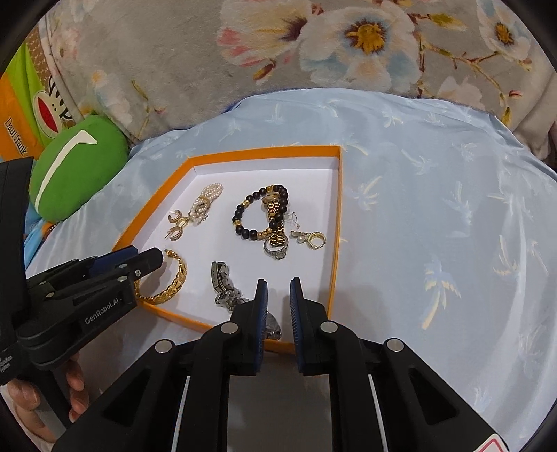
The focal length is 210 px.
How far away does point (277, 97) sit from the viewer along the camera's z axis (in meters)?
0.33

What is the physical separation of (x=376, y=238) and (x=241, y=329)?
0.441ft

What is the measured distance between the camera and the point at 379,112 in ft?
0.87

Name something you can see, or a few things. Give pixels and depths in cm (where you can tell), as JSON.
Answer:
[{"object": "small gold charm", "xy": [313, 239], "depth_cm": 17.8}, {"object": "ring", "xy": [276, 249]}, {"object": "silver watch", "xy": [224, 290], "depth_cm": 15.3}]

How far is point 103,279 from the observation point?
0.308ft

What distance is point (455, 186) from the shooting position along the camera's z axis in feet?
0.59

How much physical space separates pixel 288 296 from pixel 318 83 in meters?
0.38

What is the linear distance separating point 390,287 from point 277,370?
94mm

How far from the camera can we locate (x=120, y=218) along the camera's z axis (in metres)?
0.27

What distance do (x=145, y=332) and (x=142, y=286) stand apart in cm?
5.2

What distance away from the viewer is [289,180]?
9.40 inches

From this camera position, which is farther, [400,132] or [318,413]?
[400,132]

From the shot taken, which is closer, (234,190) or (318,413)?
(318,413)

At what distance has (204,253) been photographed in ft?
0.62

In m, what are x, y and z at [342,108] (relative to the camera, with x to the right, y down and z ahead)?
(0.098, -0.196, 0.286)

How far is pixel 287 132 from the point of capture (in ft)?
0.96

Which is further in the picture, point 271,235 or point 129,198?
point 129,198

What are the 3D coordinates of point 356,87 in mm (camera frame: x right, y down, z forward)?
(142, -270, 314)
